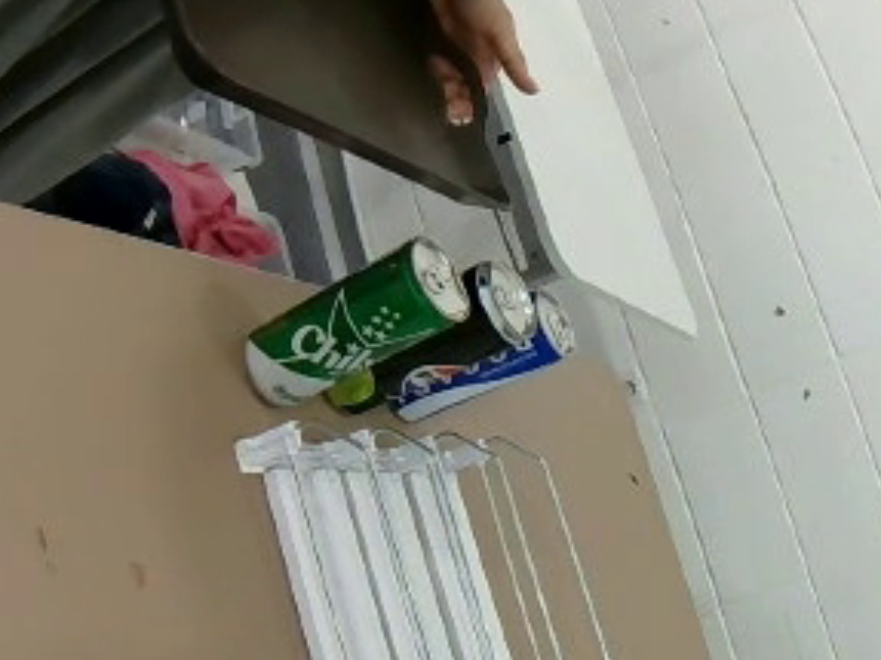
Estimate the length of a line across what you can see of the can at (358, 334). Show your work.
True size ~ 4.6 cm
Edges: (334, 287), (372, 361)
Apparent size = sqrt((372 - 334)**2 + (361 - 287)**2) = 83 px
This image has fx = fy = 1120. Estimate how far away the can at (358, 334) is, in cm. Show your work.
Distance from the camera = focal length * true size / apparent size = 1120 * 4.6 / 83 = 62.1 cm
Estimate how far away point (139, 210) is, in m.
1.641
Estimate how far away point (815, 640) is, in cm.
208.7
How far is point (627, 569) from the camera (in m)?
1.062
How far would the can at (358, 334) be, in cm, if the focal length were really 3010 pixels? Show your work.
Distance from the camera = focal length * true size / apparent size = 3010 * 4.6 / 83 = 166.8 cm
